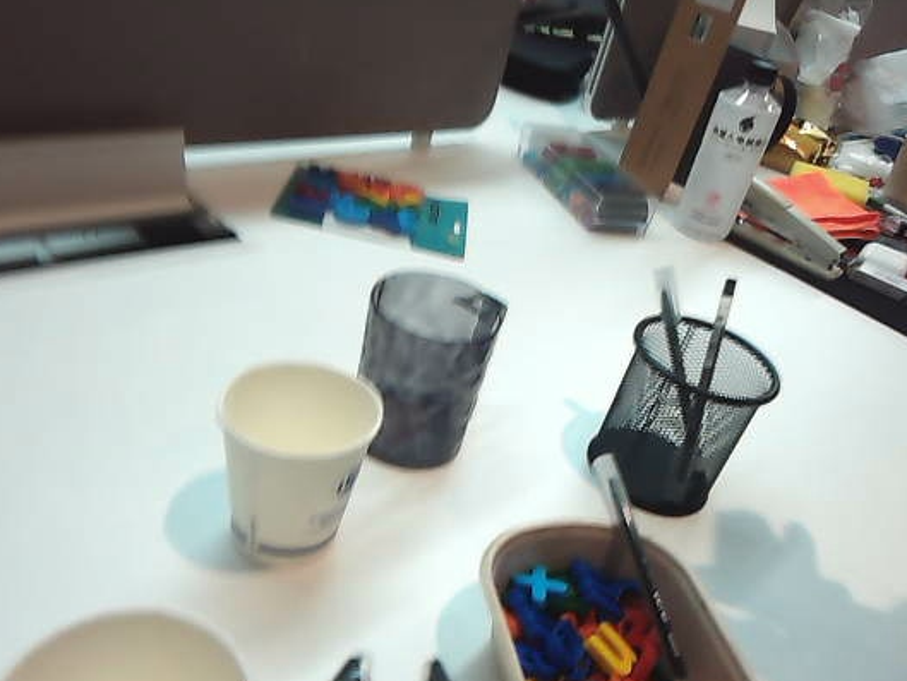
<question>For a person standing where the camera is and facing the same way, which hand, left or right, is farther from the paper cup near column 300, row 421?</question>
<answer>right</answer>
<question>If the paper cup were pushed a little toward the left edge of the frame, would it get farther from the centre?</question>
<answer>yes</answer>
